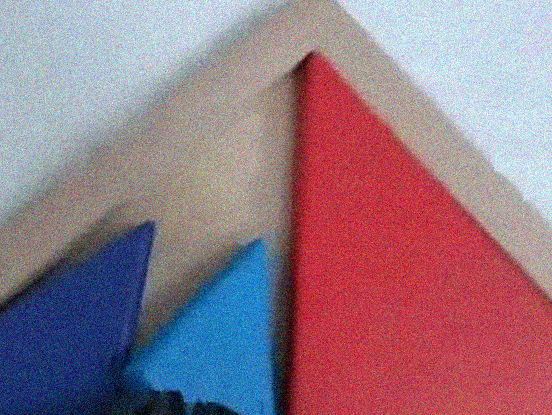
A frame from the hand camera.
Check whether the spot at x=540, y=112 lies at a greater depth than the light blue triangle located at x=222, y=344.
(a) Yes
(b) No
(a)
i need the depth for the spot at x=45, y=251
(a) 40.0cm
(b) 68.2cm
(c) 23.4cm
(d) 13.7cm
(d)
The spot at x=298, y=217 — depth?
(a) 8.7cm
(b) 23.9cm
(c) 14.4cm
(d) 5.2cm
(c)
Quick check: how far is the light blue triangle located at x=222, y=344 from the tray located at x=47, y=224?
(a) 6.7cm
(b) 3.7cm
(b)
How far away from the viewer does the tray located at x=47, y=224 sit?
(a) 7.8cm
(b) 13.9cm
(b)
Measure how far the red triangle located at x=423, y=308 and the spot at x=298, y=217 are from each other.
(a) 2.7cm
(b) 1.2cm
(a)
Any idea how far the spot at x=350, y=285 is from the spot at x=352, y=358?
1.2cm
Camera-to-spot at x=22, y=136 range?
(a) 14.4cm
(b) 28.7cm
(a)
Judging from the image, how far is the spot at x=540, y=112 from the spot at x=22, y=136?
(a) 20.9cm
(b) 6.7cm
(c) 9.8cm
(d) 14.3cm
(c)
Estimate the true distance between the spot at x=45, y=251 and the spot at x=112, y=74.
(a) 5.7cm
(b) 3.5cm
(b)
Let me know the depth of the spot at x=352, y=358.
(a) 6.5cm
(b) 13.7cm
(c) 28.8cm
(b)
